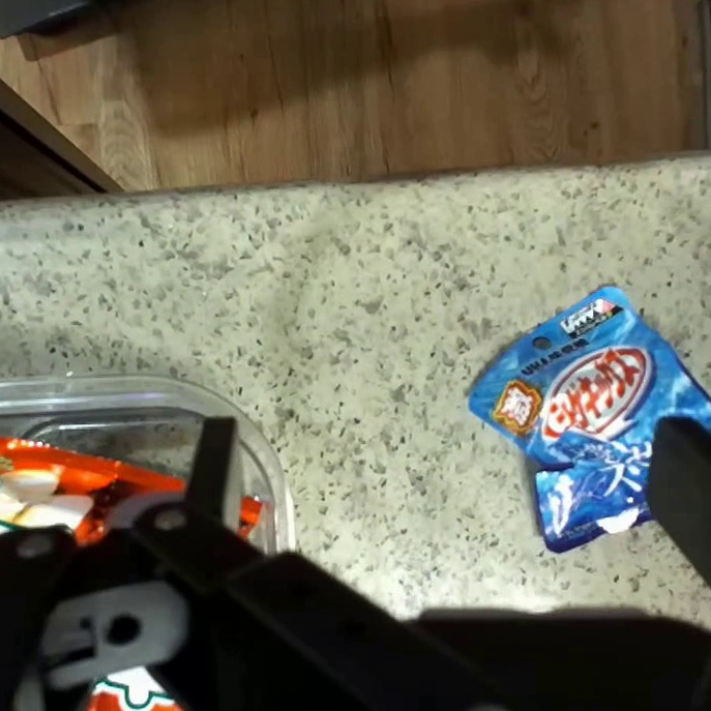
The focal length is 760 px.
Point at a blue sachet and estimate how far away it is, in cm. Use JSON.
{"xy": [576, 391], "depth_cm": 31.1}
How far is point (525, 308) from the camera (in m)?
0.32
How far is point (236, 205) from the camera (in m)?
0.31
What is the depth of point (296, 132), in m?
1.12
